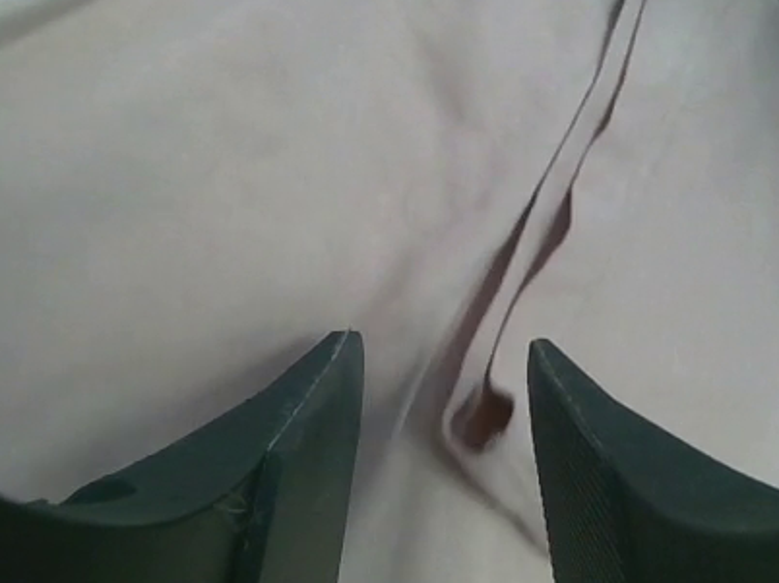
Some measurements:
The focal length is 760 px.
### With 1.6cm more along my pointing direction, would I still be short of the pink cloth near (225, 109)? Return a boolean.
true

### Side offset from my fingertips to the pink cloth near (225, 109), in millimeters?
41 to the left

